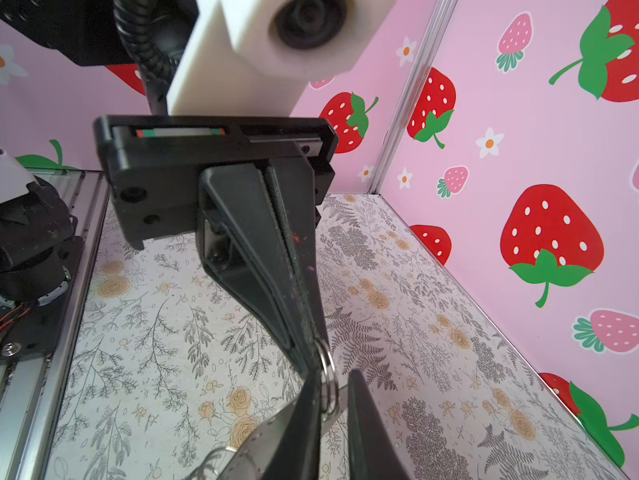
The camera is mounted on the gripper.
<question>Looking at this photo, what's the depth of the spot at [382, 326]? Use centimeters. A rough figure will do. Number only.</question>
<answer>50</answer>
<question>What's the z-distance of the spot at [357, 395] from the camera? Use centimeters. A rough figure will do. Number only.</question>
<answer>8</answer>
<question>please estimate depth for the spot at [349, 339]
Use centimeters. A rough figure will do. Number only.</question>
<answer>46</answer>
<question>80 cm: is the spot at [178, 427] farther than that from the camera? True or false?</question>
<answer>false</answer>
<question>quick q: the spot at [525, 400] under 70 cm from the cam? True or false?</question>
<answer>true</answer>
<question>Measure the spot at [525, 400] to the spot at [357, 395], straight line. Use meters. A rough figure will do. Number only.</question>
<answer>0.56</answer>
